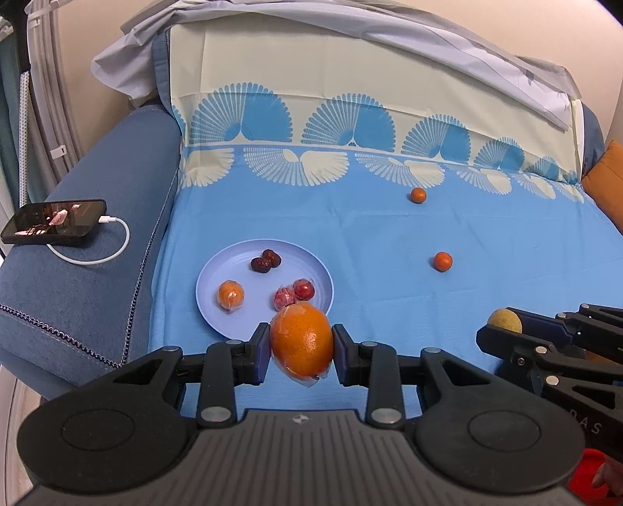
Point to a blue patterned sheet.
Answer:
(389,241)

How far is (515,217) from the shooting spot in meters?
0.658

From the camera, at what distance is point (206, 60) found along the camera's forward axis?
0.570m

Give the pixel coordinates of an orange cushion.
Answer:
[608, 175]

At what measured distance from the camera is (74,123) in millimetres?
723

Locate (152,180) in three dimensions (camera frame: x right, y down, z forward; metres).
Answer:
(-0.275, -0.145, 0.465)

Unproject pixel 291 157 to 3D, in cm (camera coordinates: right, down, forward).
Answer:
(-3.0, -26.9, 73.1)

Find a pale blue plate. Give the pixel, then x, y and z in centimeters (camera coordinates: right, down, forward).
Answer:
(234,269), at (-11.1, 1.5, 45.9)

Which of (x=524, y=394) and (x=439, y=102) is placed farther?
(x=439, y=102)

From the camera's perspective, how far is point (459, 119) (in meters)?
0.752

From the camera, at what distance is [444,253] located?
1.636 feet

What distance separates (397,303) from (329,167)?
42.5 centimetres

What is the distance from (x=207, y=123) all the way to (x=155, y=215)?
12.47 inches

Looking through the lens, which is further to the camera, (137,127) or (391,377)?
(137,127)

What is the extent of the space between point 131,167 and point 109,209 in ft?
0.437

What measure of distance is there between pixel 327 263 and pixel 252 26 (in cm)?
61.2

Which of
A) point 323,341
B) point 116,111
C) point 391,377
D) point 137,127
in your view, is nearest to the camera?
point 391,377

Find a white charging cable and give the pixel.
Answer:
(128, 233)

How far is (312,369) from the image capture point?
133 mm

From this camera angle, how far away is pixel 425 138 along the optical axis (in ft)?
2.576

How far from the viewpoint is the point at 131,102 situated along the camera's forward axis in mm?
625
